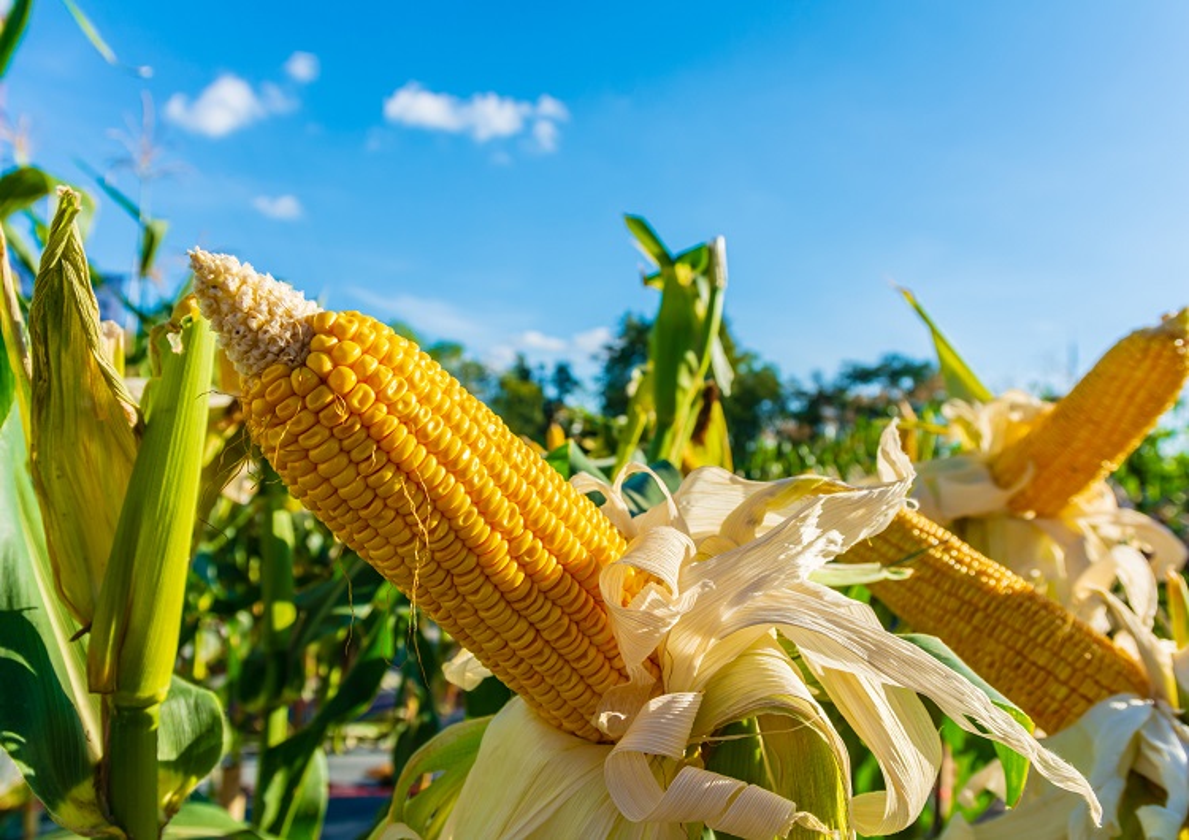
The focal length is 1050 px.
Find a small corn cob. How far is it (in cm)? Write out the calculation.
Position in the image: (425, 488)
Edges: (197, 251), (615, 683)
Size in the image = √((615 - 197)² + (683 - 251)²) = 601 px
True size ≈ 17.0 cm
Distance = focal length × true size / size in the image = 1050 × 17.0 / 601 = 29.7 cm
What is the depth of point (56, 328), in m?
0.32
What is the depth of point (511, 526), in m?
0.31
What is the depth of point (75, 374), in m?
0.33
